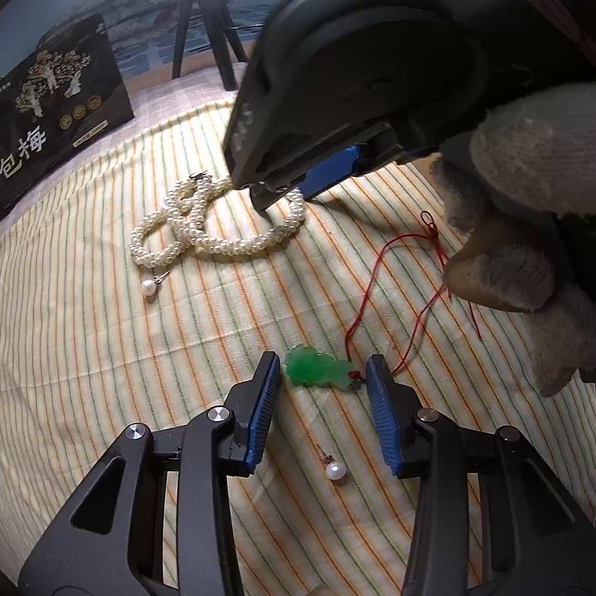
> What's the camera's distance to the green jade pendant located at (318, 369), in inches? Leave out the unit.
4.7
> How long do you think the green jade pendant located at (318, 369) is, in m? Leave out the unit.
0.031
